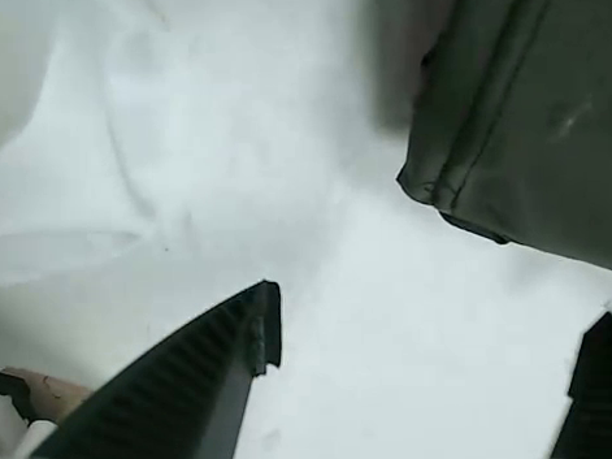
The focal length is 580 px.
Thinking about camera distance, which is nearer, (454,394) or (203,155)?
(203,155)

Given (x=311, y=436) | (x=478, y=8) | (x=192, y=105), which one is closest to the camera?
(x=478, y=8)

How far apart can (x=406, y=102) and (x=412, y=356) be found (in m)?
0.10

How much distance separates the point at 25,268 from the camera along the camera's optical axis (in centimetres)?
22.4

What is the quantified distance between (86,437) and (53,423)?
0.668 ft

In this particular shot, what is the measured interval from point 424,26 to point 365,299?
0.324ft

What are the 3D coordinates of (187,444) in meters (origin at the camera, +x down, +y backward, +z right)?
(0.032, -0.087, -0.017)

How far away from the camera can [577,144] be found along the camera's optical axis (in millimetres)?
141

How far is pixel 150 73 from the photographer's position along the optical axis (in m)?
0.18

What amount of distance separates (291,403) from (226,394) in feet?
0.49

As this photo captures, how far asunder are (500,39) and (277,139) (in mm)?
81

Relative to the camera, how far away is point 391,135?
18.7 centimetres

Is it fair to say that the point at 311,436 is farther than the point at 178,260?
Yes

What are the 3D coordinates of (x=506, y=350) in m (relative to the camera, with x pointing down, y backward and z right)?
(0.046, -0.225, 0.077)

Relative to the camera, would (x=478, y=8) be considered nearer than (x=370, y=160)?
Yes

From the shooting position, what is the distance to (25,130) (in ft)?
0.64

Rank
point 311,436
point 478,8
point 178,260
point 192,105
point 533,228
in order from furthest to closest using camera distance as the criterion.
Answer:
point 311,436 > point 178,260 > point 192,105 > point 533,228 > point 478,8

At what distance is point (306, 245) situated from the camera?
20.9cm

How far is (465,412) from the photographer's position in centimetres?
24.2

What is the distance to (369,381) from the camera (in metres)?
0.24

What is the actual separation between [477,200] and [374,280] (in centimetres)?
6.7

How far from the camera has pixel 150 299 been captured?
0.742 feet

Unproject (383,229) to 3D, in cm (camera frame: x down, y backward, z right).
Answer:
(0.0, -20.4, 2.7)
